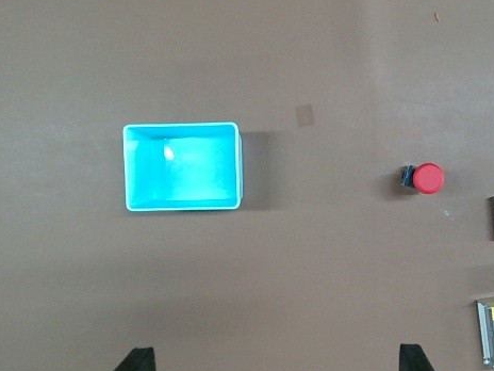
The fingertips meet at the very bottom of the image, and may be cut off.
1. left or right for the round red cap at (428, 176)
right
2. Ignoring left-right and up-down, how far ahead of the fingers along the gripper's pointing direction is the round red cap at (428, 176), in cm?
35.1 cm
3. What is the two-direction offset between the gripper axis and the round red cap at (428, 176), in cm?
16.1 cm to the right, then 6.0 cm up
